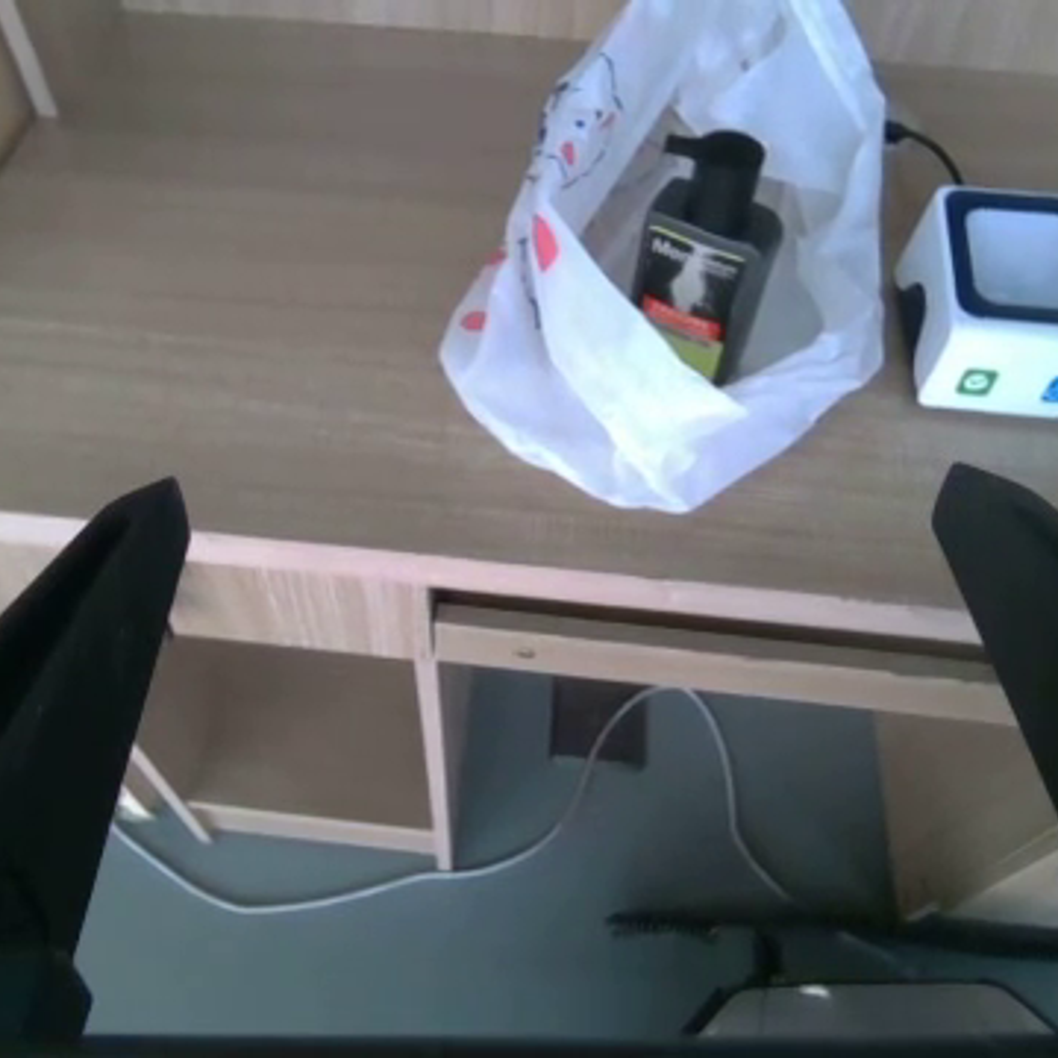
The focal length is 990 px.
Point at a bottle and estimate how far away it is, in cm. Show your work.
Location: (712, 230)
Edges: (645, 237), (768, 268)
Apparent size = √((768 − 645)² + (268 − 237)²) = 127 px
Real size ≈ 5.9 cm
Depth = focal length × real size ÷ apparent size = 990 × 5.9 ÷ 127 = 46.0 cm
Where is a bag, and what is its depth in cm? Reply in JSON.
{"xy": [574, 383], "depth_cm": 45.1}
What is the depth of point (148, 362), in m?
0.528
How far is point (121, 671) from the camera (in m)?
0.109
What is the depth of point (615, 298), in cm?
41.2
